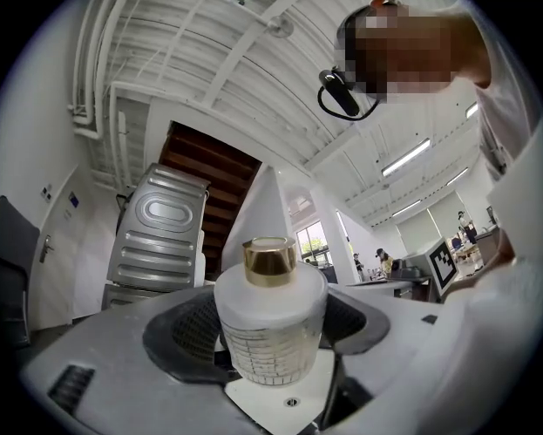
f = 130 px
<question>How far apart are the surface at [208, 270] and the surface at [264, 141] in real space, point to point? No need to be exact.</question>
<answer>Approx. 252 cm</answer>
<question>How far apart are the surface at [345, 207] and the surface at [265, 203] in real space, point to point? No need to be exact.</question>
<answer>Approx. 258 cm</answer>
<question>How far apart are the surface at [147, 210] and the surface at [258, 123] in real space, point to point? No need to be exact.</question>
<answer>Approx. 155 cm</answer>
<question>So how far away from us is the surface at [258, 123] in this picture? No need to be exact.</question>
<answer>Approx. 147 cm</answer>
